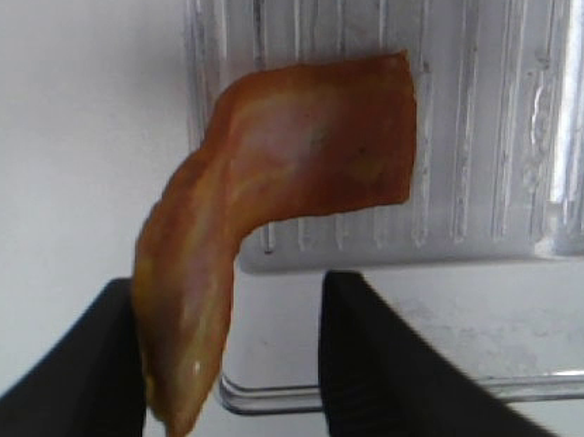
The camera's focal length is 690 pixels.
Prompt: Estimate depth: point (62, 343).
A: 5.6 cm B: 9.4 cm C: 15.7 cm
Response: B

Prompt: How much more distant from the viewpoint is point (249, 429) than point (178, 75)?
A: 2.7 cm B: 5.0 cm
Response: B

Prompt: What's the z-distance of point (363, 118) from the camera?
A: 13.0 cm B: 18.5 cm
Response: B

